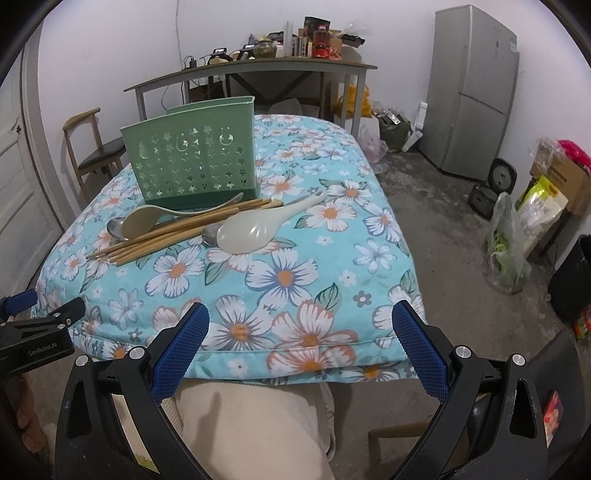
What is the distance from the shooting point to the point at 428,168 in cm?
170.3

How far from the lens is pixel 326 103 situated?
1.633 metres

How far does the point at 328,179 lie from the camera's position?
13.93 inches

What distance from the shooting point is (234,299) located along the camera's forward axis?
20.1cm

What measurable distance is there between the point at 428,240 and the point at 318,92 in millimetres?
1465

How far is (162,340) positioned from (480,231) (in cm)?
156.1

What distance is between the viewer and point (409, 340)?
8.5 cm

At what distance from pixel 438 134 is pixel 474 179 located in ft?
1.854

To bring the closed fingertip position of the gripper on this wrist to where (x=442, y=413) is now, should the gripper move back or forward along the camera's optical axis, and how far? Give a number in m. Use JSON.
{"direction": "back", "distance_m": 0.091}

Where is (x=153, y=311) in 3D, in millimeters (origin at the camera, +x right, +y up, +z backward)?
(-146, -67, -181)

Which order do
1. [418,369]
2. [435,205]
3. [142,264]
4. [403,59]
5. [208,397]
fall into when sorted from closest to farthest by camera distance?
[418,369]
[208,397]
[142,264]
[435,205]
[403,59]

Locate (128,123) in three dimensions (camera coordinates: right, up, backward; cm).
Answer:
(-135.9, 93.5, -120.4)

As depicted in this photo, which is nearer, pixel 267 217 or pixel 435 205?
pixel 267 217

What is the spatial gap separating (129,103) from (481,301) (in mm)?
2574

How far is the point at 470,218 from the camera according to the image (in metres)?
1.197

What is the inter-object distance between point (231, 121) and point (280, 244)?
15.7cm

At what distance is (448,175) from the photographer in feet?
5.388

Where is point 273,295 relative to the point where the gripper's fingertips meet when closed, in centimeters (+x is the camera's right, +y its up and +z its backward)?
(-2.8, -1.3, -7.8)

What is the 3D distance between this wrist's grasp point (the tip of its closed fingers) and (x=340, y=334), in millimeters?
81

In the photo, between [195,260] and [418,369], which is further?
[195,260]

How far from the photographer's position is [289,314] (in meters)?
0.197

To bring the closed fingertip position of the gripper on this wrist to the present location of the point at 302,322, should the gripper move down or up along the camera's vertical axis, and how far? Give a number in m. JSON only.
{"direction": "down", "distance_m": 0.035}

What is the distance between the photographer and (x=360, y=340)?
18.7cm

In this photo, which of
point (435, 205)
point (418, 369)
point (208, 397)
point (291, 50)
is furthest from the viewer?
point (435, 205)

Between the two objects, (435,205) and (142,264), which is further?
(435,205)

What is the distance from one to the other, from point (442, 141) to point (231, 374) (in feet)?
6.962

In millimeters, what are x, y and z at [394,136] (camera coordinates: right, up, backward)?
(810, 931, -1718)
